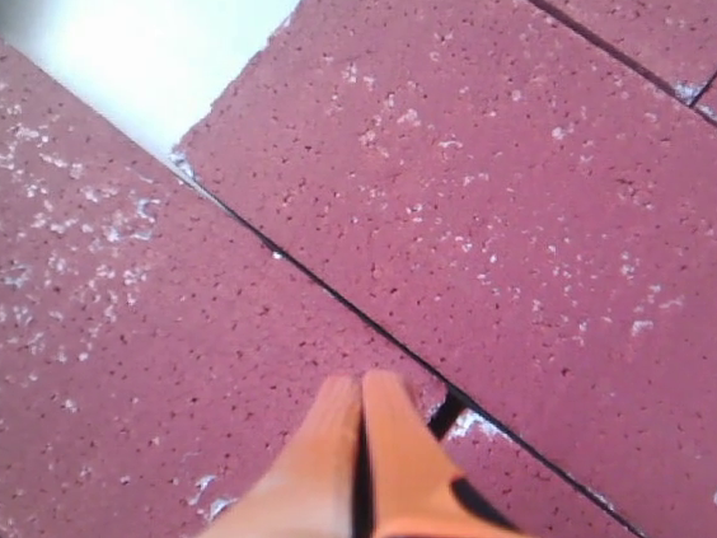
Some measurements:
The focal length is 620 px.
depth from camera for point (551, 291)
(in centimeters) 19.8 centimeters.
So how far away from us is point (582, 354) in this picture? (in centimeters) 19.5 centimeters.
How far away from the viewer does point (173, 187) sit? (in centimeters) 21.0 centimeters.
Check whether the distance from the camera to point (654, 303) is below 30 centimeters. Yep.
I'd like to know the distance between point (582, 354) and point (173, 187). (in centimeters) 14.2 centimeters.
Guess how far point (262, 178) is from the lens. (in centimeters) 21.1 centimeters.
